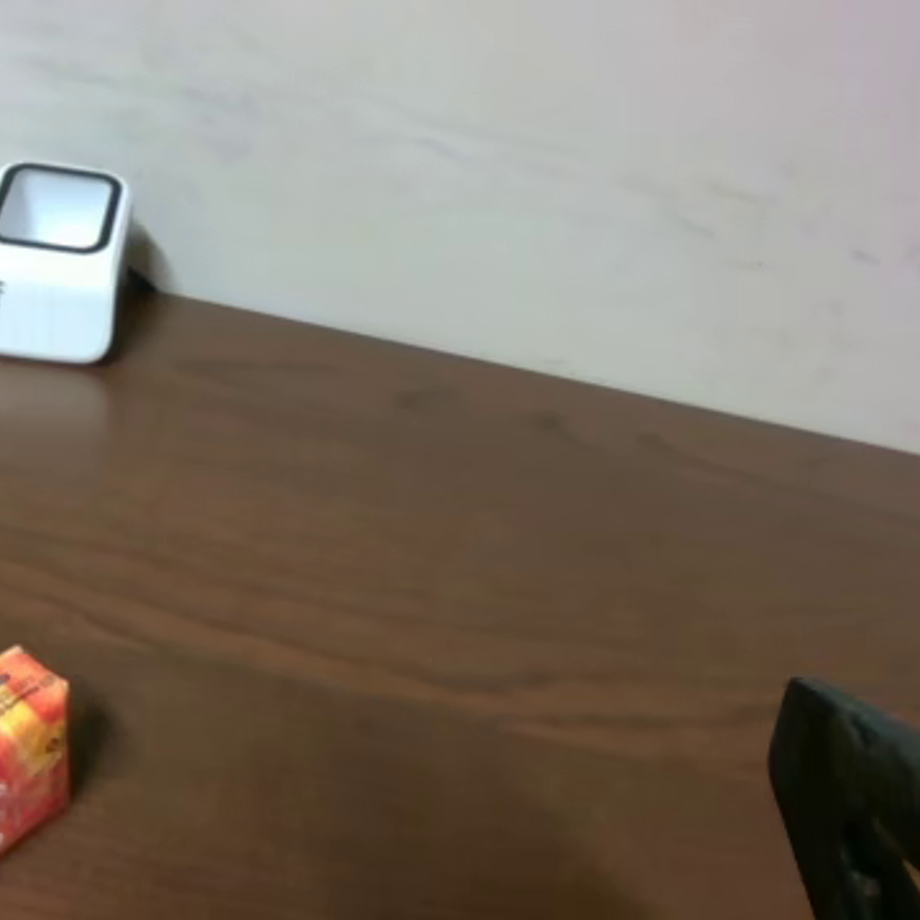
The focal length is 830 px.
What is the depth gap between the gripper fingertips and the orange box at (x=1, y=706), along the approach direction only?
around 10.1 centimetres
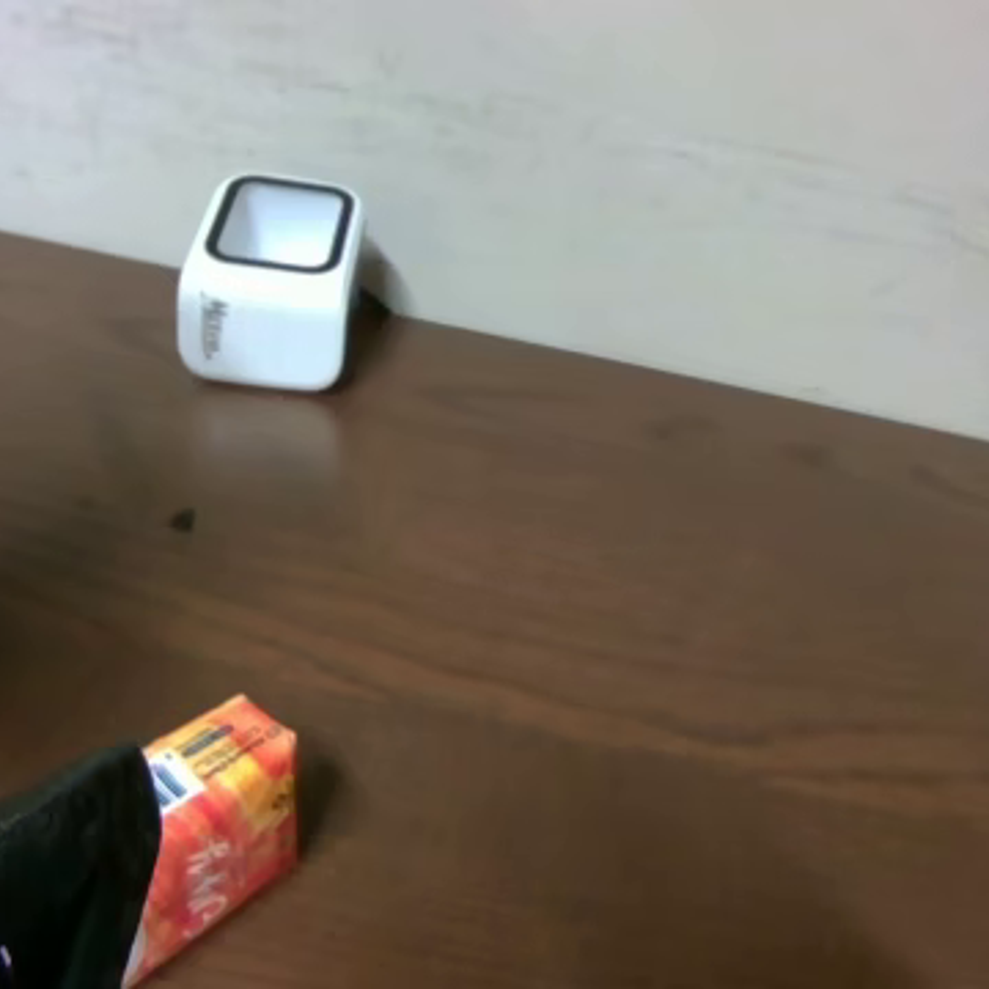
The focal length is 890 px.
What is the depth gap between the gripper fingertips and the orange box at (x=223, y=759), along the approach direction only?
around 10.1 centimetres
